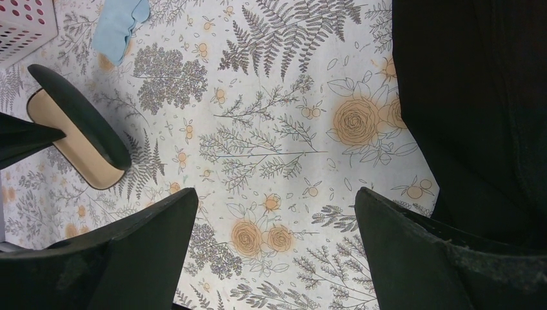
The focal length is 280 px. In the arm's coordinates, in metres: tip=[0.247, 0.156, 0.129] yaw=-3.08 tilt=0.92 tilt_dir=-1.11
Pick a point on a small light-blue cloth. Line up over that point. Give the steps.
Small light-blue cloth: pixel (109, 46)
Going straight down, the gripper lands at: (337, 170)
Error right in the image ≈ -0.325 m
Error up in the image ≈ 0.165 m
Image right, in the arm's axes = (cos(yaw), sin(yaw)) = (cos(-3.08), sin(-3.08)) = (-0.998, -0.062)
Image up, in the arm's axes = (-sin(yaw), cos(yaw)) = (0.062, -0.998)
Move = error right × image right + error up × image up = -0.325 × (-0.998, -0.062) + 0.165 × (0.062, -0.998) = (0.335, -0.145) m
Goal = tip + move = (0.247, 0.156) + (0.335, -0.145) = (0.582, 0.011) m
Length of the move = √(0.335² + (-0.145)²) = 0.365 m
Lined up before moving (within 0.02 m)? 0.365 ≥ 0.02, so no
